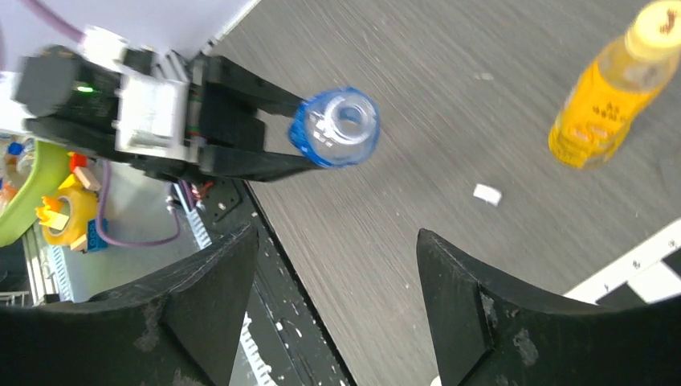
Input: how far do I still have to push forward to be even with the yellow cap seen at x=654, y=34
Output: 0.122 m
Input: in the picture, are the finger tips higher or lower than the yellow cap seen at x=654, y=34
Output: Lower
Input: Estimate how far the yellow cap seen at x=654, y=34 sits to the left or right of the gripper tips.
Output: Right: 0.187 m
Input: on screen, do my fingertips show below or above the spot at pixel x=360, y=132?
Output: Below
